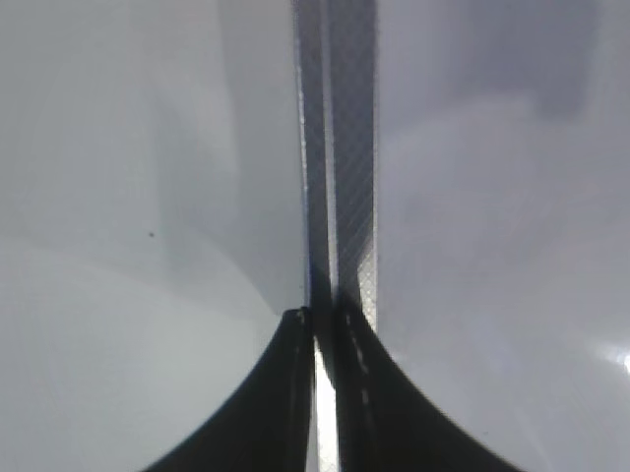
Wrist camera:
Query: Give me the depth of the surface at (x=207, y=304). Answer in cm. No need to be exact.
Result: 11
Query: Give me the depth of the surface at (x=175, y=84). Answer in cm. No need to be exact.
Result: 10
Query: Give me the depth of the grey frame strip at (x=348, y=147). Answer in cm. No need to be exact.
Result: 10
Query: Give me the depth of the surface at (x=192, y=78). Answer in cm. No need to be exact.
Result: 10
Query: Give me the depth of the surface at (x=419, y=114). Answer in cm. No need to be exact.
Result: 10
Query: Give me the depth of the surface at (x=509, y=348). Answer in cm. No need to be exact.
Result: 12
